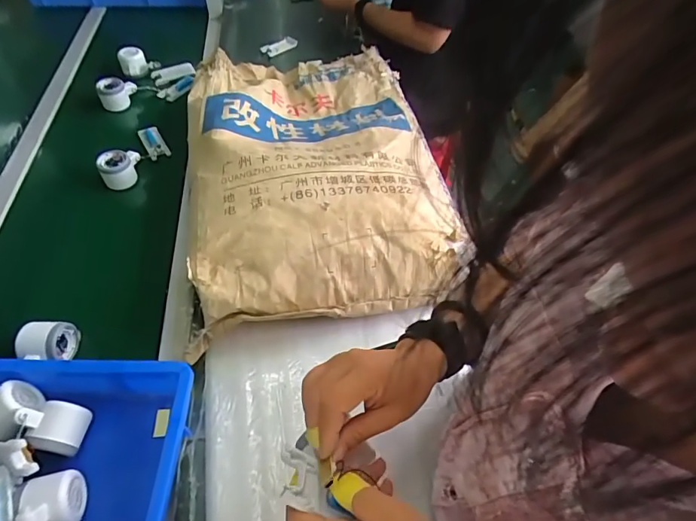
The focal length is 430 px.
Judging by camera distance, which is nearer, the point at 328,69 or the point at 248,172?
the point at 248,172

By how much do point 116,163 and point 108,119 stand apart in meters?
0.256

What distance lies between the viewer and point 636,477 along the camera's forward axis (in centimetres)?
21.8

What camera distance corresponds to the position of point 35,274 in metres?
0.864

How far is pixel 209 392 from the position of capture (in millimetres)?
580

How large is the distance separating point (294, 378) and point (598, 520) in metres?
0.419

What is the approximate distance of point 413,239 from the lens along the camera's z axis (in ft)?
2.120

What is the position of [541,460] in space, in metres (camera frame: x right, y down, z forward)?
(0.129, 0.133, 0.286)

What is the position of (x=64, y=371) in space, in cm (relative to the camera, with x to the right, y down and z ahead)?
(-34.5, 13.5, 52.3)

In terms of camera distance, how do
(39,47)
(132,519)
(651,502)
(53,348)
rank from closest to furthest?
(651,502) < (132,519) < (53,348) < (39,47)

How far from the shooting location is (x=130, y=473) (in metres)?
0.517

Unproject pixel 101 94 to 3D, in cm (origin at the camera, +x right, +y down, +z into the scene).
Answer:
(-53.0, -35.7, 92.3)

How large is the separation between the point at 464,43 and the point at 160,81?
2.710 feet

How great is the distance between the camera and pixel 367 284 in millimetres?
633

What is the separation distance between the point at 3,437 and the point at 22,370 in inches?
3.04

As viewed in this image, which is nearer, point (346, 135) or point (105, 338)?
point (346, 135)

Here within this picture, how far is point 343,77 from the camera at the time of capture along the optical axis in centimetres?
102.7

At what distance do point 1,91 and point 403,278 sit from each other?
4.708 ft

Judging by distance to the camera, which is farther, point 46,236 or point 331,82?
point 331,82

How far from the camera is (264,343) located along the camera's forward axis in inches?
24.40

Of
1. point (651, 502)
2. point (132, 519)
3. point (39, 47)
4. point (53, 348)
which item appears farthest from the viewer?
point (39, 47)

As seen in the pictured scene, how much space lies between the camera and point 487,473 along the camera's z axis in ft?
1.078

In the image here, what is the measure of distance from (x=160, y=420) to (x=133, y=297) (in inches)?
19.51
